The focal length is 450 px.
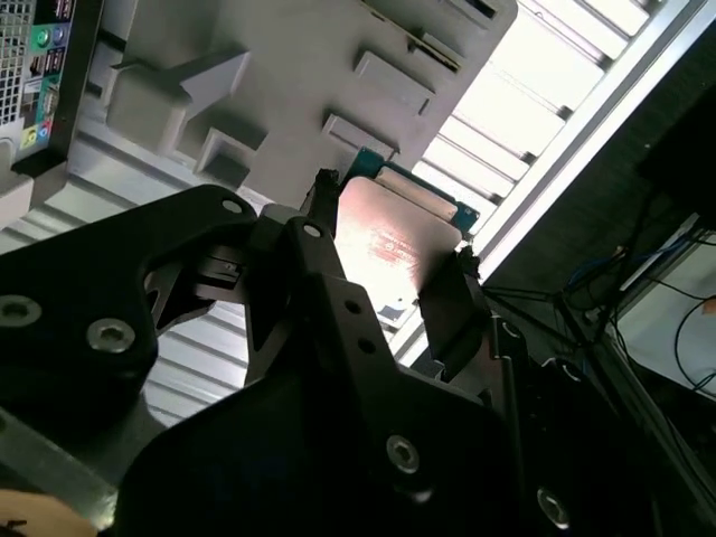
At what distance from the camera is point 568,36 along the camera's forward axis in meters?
0.30

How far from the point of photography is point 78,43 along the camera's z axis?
0.29m

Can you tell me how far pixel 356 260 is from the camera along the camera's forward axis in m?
0.15

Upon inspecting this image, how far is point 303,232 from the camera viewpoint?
10.7 centimetres

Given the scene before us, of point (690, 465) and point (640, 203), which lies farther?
point (640, 203)

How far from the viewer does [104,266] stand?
7.4cm

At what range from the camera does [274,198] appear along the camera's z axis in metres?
0.36

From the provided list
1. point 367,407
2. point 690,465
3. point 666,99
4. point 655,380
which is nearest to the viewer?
point 367,407

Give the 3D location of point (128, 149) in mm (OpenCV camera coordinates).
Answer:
(-180, -93, 349)

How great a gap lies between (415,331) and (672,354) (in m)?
1.34

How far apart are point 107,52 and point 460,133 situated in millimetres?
260

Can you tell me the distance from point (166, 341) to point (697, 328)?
1.49 meters

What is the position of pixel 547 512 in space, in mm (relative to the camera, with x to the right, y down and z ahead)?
(28, 36, 64)

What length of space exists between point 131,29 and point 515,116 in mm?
276

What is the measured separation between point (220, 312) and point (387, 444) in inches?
15.56

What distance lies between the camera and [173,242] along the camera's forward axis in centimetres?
8.7

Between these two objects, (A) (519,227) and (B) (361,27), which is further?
(A) (519,227)

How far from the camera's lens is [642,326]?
1.31 m

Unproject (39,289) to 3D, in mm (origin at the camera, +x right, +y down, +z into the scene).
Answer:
(-47, 3, 65)

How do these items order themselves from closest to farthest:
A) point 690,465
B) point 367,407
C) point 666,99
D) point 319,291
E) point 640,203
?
1. point 367,407
2. point 319,291
3. point 690,465
4. point 666,99
5. point 640,203

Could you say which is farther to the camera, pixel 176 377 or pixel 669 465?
pixel 669 465

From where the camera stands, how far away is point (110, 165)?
1.164 feet

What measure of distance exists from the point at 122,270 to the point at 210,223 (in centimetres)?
2.5
